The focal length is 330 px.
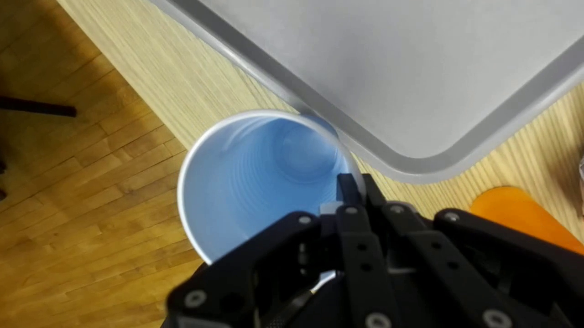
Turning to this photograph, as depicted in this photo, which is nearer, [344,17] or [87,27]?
[344,17]

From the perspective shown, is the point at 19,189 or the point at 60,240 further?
the point at 60,240

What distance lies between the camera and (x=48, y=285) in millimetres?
1787

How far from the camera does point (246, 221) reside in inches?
8.44

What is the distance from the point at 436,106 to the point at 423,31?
0.065m

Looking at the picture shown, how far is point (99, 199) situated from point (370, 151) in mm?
1439

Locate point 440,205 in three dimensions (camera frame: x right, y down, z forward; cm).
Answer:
(14.8, 4.6, 34.0)

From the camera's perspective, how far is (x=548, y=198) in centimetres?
31.9

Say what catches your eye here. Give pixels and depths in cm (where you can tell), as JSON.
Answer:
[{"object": "grey tray", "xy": [411, 68], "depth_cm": 27.5}, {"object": "blue plastic cup", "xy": [242, 182]}]

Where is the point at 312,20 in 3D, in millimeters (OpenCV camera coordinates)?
(14, -113, 269)

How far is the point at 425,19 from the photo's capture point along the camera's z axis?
10.10 inches

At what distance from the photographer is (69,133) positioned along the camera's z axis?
1264 mm

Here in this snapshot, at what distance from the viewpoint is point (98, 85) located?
1144 millimetres

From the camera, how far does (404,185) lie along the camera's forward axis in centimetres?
33.4

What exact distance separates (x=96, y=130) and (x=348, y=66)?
1235mm

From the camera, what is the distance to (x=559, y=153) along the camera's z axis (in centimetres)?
29.6

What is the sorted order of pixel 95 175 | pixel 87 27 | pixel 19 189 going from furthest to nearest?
1. pixel 19 189
2. pixel 95 175
3. pixel 87 27

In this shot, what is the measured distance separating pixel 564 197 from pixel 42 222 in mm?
1893
